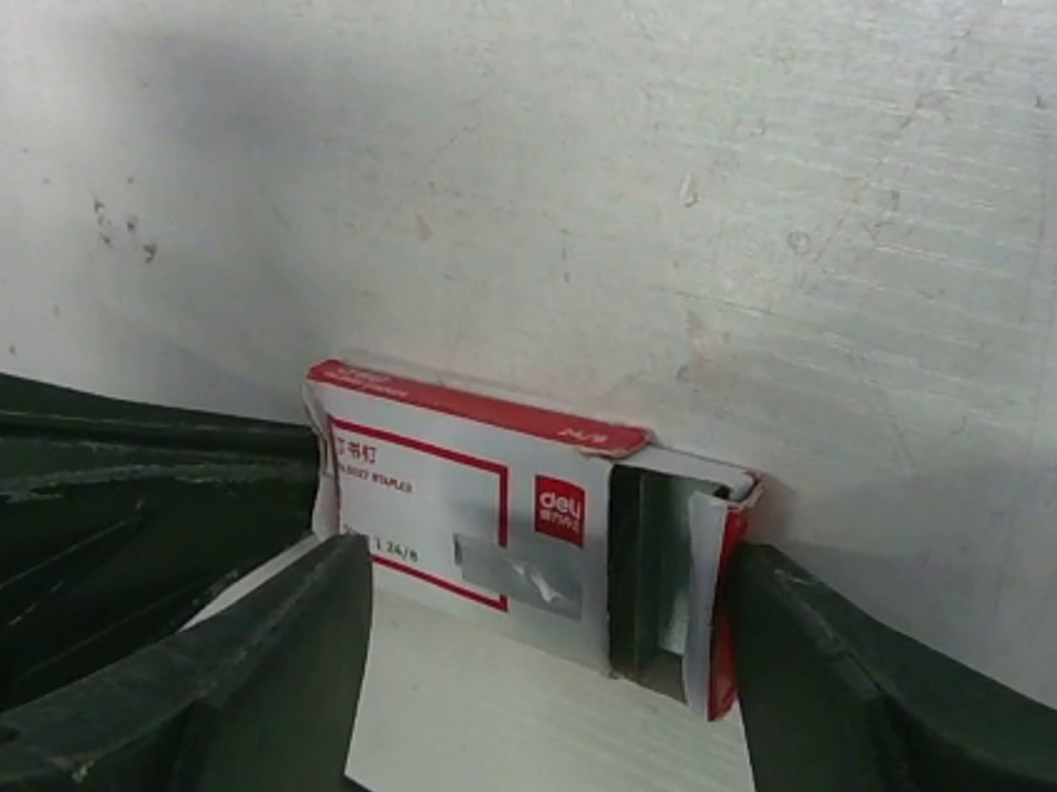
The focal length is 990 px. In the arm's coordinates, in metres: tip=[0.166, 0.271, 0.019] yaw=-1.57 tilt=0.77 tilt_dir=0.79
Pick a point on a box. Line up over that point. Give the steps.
Box: at (543, 525)
Going straight down, the gripper lands at: (570, 546)
Error right in the image ≈ -0.006 m
Error up in the image ≈ 0.002 m
Image right, in the arm's axes = (cos(yaw), sin(yaw)) = (cos(-1.57), sin(-1.57)) = (0.001, -1.000)
Image up, in the arm's axes = (-sin(yaw), cos(yaw)) = (1.000, 0.001)
Move = error right × image right + error up × image up = -0.006 × (0.001, -1.000) + 0.002 × (1.000, 0.001) = (0.002, 0.006) m
Target = tip + move = (0.166, 0.271) + (0.002, 0.006) = (0.168, 0.277) m
Length of the move = √(0.002² + 0.006²) = 0.006 m
Lined up already (within 0.02 m)? 0.006 < 0.02, so yes
